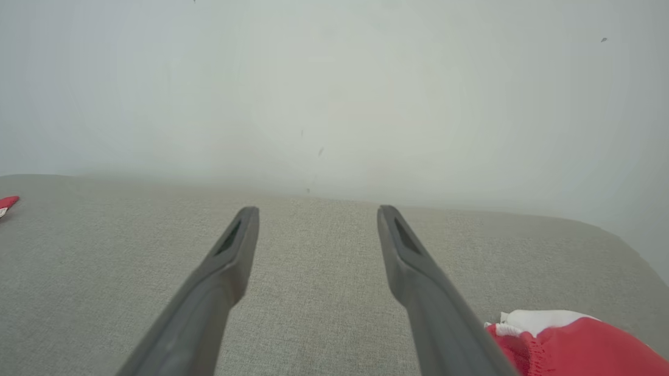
### Determine whether pixel (613, 26) or pixel (63, 146) is closer to the camera.
pixel (613, 26)

### What's the distance to pixel (194, 339) from the camera position (centimetres)? Roughly is fine.
roughly 6 cm

### Hey, which is nearer the camera, pixel (392, 36) or pixel (643, 185)?
pixel (392, 36)

### Pixel (341, 229) and pixel (643, 185): distance (centimetres)? Roughly is fine.
roughly 50 cm

### Distance of pixel (341, 229) from the lens (centimetres)? Roughly is fine.
roughly 36 cm

### What's the range from the camera to pixel (325, 20) (centimetres)? Roughly is fine.
roughly 40 cm

### Pixel (194, 339) is how far from pixel (392, 36) (centimetres)? Roughly is fine.
roughly 43 cm

### Please give distance of pixel (63, 146) from pixel (325, 20). Use centimetres. Roughly is fine.
roughly 64 cm

